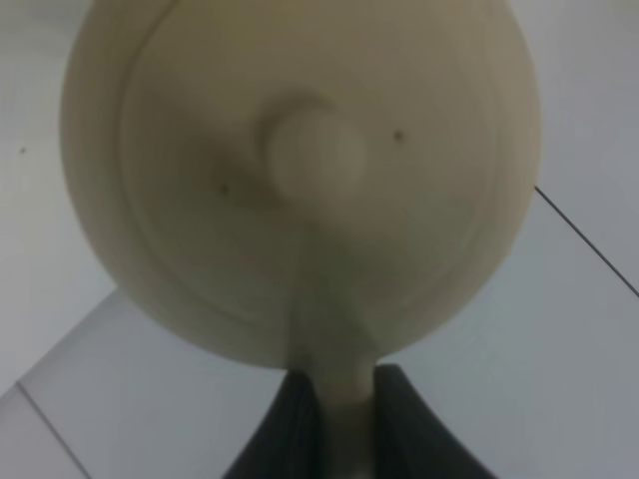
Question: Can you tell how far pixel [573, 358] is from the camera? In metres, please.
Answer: Roughly 0.449 m from the viewpoint.

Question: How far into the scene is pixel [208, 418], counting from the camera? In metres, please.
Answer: Somewhere near 0.504 m.

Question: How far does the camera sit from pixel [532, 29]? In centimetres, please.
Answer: About 41.9 cm from the camera.

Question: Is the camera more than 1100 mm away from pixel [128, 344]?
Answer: No

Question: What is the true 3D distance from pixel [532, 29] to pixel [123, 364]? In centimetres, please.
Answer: Estimated: 41.3 cm.

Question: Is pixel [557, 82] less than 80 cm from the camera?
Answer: Yes

